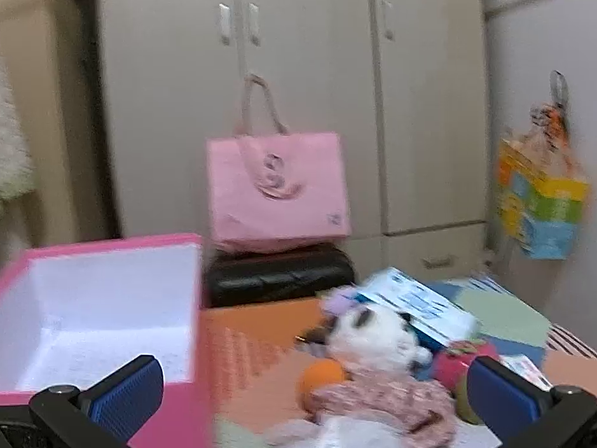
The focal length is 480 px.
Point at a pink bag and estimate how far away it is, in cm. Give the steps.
Location: (278, 190)
Opposite edges: (208, 167), (341, 158)
Span in pixels = sqrt((341 - 208)^2 + (167 - 158)^2) = 133 px
True span: about 31.7 cm
Distance from the camera = focal length * true span / span in pixels = 480 * 31.7 / 133 = 114.4 cm
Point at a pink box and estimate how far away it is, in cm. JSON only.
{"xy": [66, 314], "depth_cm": 49.2}
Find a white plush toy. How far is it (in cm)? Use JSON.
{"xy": [373, 337], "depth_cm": 38.1}
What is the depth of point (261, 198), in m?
1.091
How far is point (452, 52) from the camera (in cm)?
121.6
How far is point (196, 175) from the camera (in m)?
1.162
